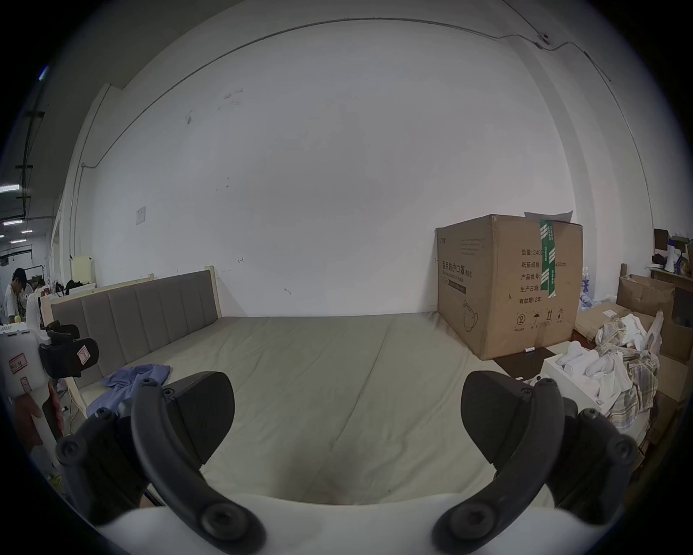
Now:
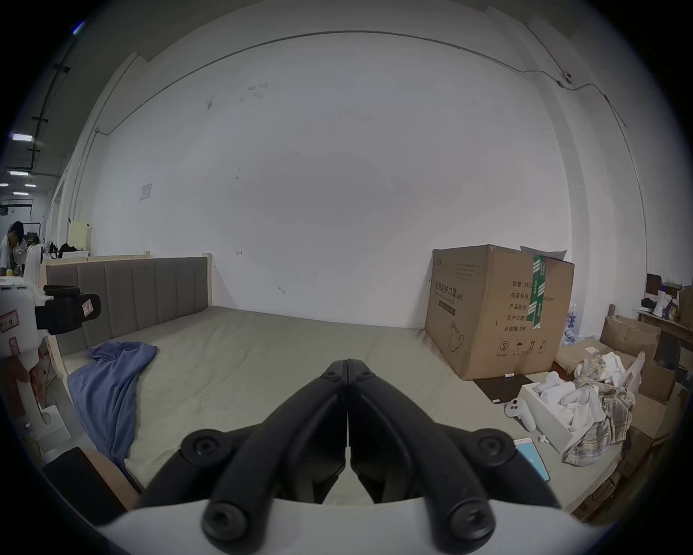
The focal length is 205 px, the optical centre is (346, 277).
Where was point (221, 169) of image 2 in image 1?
[210, 181]
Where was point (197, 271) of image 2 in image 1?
[202, 285]
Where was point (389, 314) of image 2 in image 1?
[400, 300]
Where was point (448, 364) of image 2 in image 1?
[465, 344]
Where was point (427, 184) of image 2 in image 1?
[419, 163]
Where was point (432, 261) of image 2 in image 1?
[436, 240]
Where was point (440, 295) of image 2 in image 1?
[448, 274]
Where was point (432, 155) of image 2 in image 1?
[420, 133]
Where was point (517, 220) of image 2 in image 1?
[517, 187]
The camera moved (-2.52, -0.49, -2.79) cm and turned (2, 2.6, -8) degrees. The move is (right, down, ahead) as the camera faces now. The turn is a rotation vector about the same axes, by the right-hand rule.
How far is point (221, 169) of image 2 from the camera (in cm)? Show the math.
Same point in image 1: (210, 181)
Lens distortion: too large to triangulate
Depth ≈ 121.9 cm
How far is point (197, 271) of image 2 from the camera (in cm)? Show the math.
Same point in image 1: (202, 285)
Lens distortion: too large to triangulate
Depth ≈ 113.7 cm
